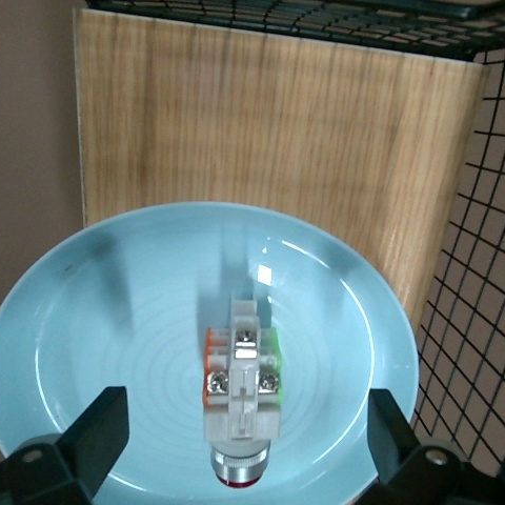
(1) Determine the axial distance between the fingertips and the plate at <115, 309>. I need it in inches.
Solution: Approximately 0.6 inches.
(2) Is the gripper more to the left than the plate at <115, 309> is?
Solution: no
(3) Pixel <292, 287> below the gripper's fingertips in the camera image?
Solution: No.
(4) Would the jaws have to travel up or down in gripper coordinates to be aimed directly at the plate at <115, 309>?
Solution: Up.
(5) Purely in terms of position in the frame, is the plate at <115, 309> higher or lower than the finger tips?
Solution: Higher.
